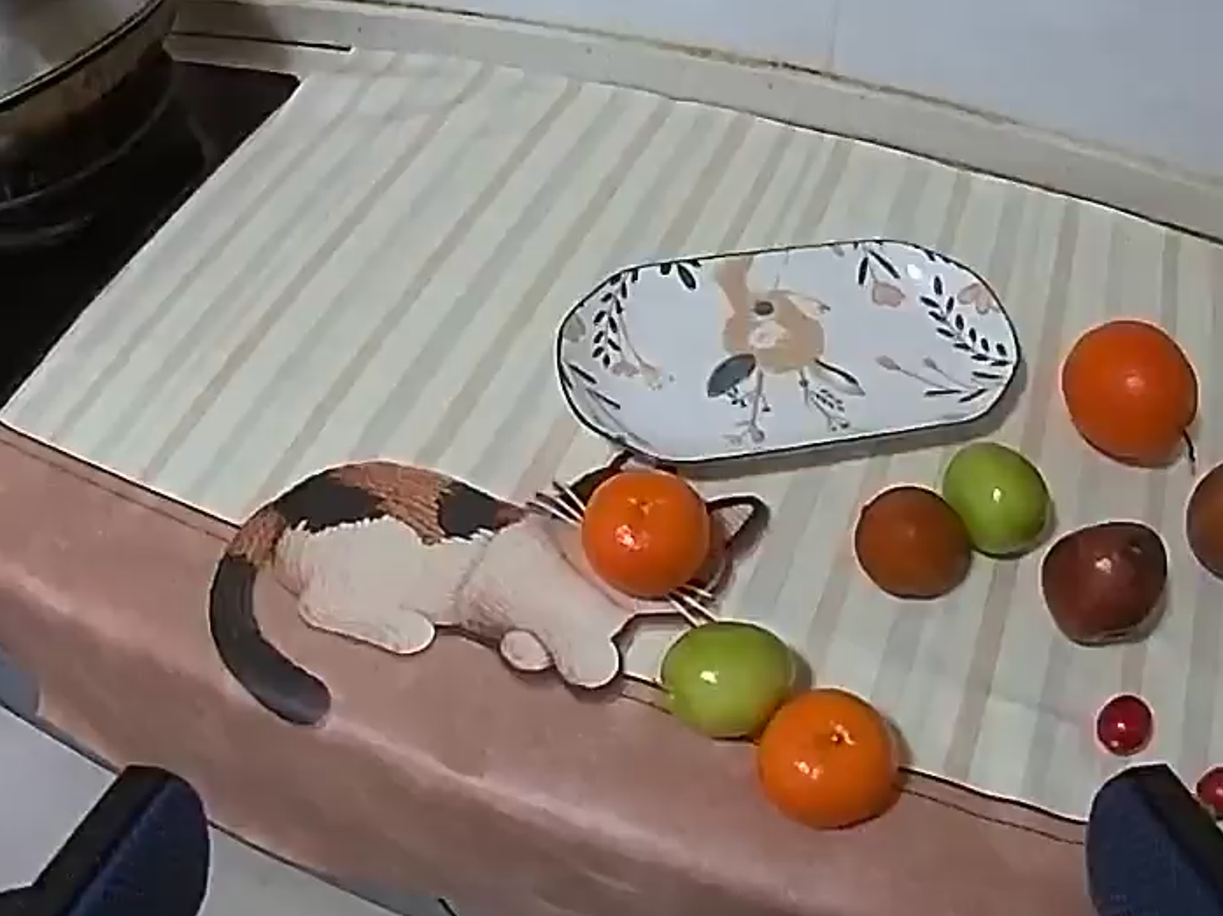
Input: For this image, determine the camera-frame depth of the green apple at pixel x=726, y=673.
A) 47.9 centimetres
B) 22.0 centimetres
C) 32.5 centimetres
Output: A
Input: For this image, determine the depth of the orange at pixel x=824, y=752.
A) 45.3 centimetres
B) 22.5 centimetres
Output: A
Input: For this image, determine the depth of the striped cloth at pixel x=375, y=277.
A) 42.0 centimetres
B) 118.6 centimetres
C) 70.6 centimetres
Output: C
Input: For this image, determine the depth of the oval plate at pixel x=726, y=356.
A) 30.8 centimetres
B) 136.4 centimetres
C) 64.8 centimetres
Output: C
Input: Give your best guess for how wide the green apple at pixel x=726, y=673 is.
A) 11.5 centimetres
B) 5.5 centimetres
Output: B
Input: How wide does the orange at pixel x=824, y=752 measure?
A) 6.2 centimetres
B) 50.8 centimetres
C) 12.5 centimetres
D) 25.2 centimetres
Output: A
